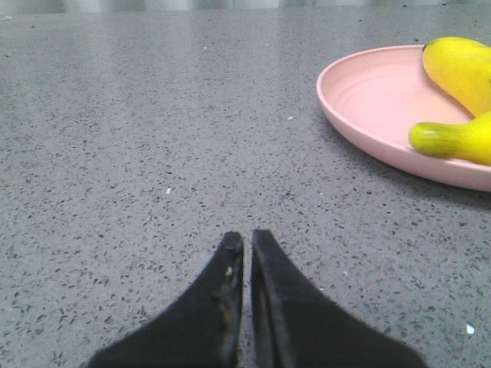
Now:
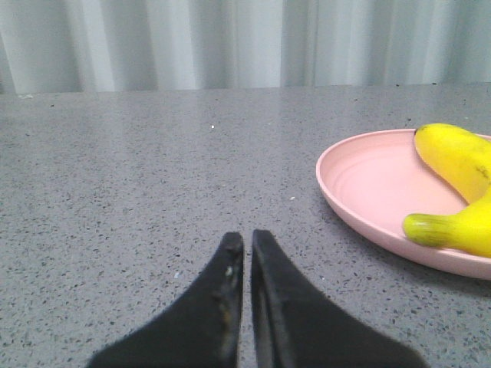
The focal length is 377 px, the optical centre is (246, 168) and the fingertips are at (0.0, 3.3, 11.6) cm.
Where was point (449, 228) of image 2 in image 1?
[460, 136]
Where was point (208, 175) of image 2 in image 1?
[201, 96]
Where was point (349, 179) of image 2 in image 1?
[352, 96]
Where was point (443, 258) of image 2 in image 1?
[449, 170]
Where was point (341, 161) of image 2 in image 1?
[343, 79]
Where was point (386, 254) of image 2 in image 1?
[387, 170]
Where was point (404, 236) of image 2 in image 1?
[410, 147]
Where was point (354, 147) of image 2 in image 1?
[358, 64]
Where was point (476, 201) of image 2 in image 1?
[484, 113]
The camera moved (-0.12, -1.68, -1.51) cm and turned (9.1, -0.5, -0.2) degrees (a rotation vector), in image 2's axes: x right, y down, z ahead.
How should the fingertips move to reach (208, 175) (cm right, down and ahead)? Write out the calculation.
In image 1: (201, 96)
Lens distortion: small
Corrected for the turn = (201, 96) rotated by (-9.1, 0.5, 0.2) degrees = (205, 157)
Shift in y = 157 - 175 = -18 px
Pixels from centre = 157 - 168 = -11 px
Depth = (focal length * move down - pixels from centre * move ahead) / shift = (377 * (-1.68) - (-11) * (-1.51)) / (-18) = (-633.36 - 16.61) / (-18) = -649.97 / (-18) = 36.1 cm
Right of the camera = (x - centre x) * depth / focal length = (208 - 246) * 36.1 / 377 = -3.6 cm
Down from the camera = (y - centre y) * depth / focal length = (175 - 168) * 36.1 / 377 = 0.7 cm
From the fingertips = (right, down, depth) - fingertips = (-3.6, 0.7, 36.1) - (0.0, 3.3, 11.6) = (-3.6, -2.6, 24.5) cm
Between the fingers? no
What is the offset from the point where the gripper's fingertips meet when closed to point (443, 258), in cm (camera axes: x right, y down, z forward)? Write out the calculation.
In image 1: (449, 170)
Lens distortion: small
Corrected for the turn = (449, 170) rotated by (-9.1, 0.5, 0.2) degrees = (456, 231)
Shift in y = 231 - 258 = -27 px
Pixels from centre = 231 - 168 = 63 px
Depth = (focal length * move down - pixels from centre * move ahead) / shift = (377 * (-1.68) - 63 * (-1.51)) / (-27) = (-633.36 - (-95.13)) / (-27) = -538.23 / (-27) = 19.9 cm
Right of the camera = (x - centre x) * depth / focal length = (443 - 246) * 19.9 / 377 = 10.4 cm
Down from the camera = (y - centre y) * depth / focal length = (258 - 168) * 19.9 / 377 = 4.8 cm
From the fingertips = (right, down, depth) - fingertips = (10.4, 4.8, 19.9) - (0.0, 3.3, 11.6) = (10.4, 1.5, 8.3) cm
Between the fingers? no
